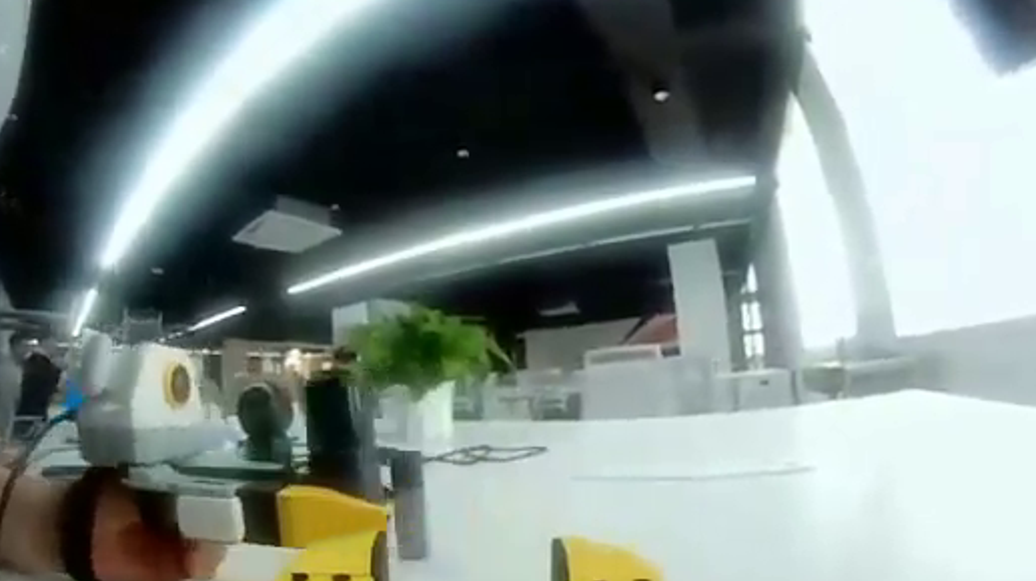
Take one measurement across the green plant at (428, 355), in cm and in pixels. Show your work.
Real span ≈ 18.2 cm
Opposite edges: (412, 307), (438, 383)
Span in pixels = √((438 - 412)² + (383 - 307)²) = 80 px
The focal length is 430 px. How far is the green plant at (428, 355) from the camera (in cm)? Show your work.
Distance from the camera = focal length · real span / span in pixels = 430 · 18.2 / 80 = 97.8 cm
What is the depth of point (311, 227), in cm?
369.1
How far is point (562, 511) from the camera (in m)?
0.368
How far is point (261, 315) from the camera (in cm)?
490.9
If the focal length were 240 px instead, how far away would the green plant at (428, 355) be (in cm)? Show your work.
Distance from the camera = focal length · real span / span in pixels = 240 · 18.2 / 80 = 54.6 cm
